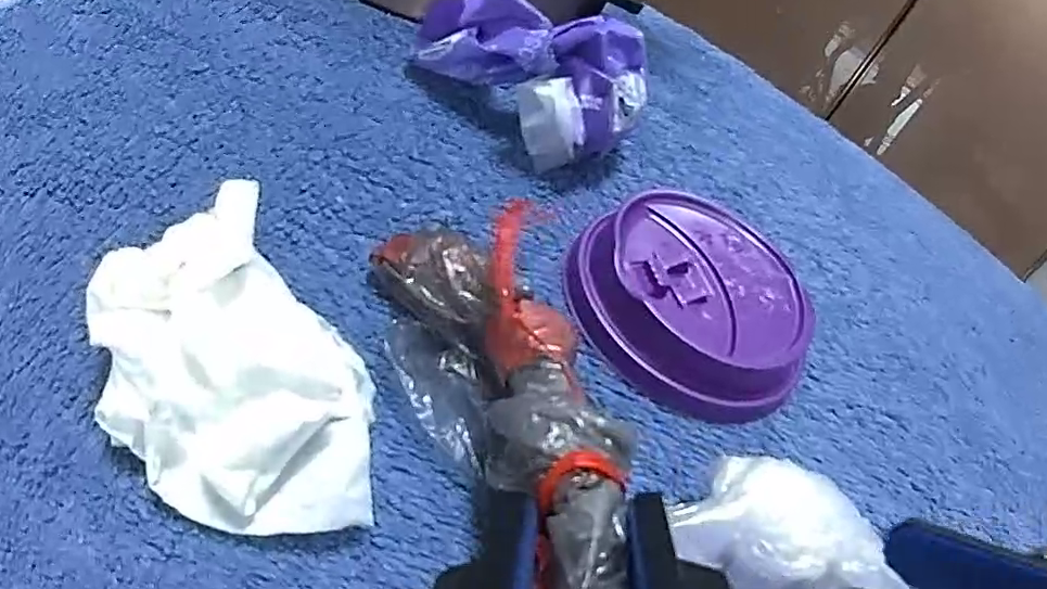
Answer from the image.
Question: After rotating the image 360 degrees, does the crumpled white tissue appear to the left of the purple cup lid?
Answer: yes

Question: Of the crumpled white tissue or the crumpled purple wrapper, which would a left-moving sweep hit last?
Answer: the crumpled white tissue

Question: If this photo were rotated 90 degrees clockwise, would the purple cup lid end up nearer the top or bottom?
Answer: bottom

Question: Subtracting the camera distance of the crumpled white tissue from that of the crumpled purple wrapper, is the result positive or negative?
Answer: positive

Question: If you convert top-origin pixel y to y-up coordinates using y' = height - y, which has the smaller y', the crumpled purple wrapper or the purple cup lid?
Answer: the purple cup lid

